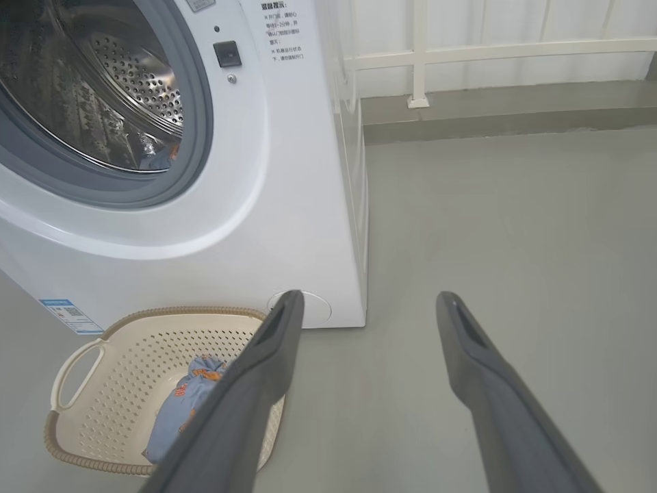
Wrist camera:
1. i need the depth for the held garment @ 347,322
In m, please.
held garment not visible
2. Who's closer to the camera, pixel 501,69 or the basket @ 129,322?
the basket @ 129,322
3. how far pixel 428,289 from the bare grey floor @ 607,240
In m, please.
0.363 meters
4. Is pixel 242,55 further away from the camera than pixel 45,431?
nope
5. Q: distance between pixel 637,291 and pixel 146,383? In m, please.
0.811 meters
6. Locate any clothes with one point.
176,411
